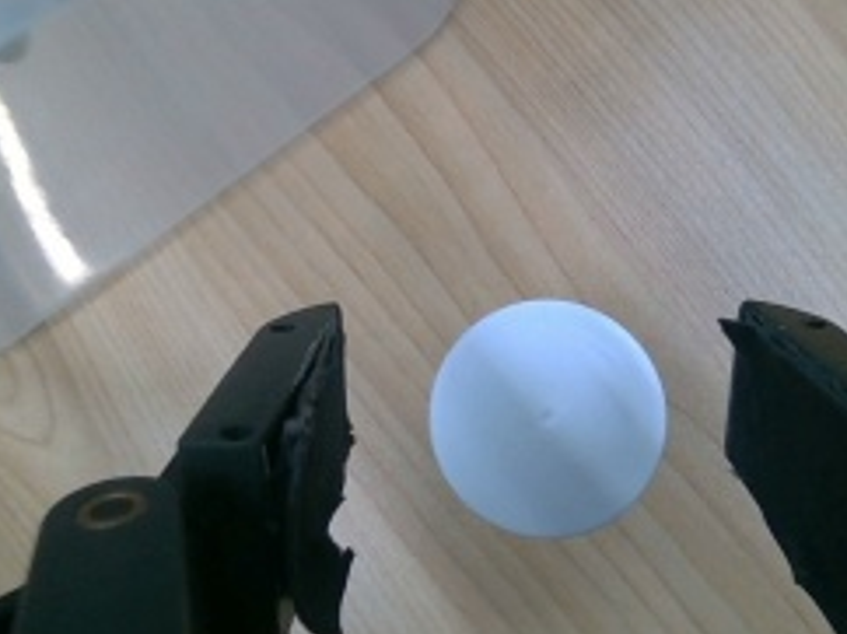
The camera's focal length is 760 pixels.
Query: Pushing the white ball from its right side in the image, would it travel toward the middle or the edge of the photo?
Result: the middle
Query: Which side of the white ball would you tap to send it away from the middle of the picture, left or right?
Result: left
